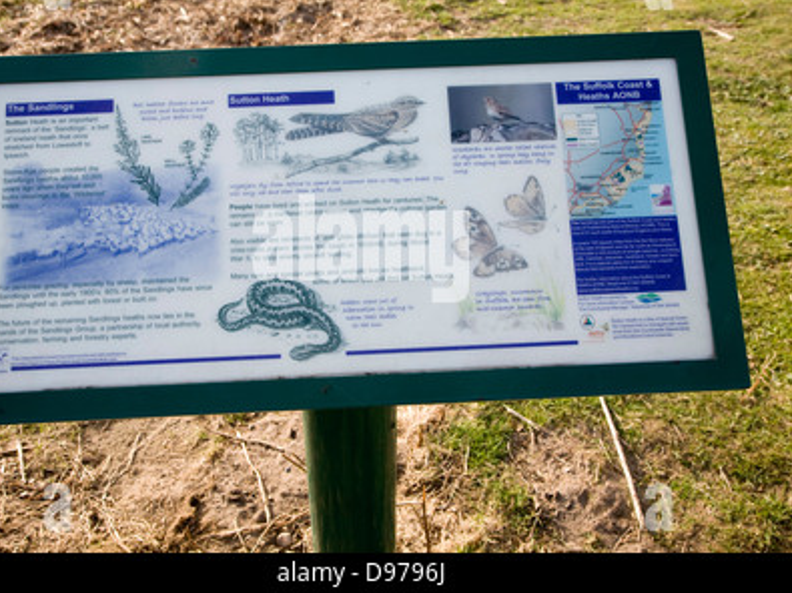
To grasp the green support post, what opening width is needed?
101 millimeters
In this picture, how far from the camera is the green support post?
930 millimeters
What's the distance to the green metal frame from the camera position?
847 millimeters
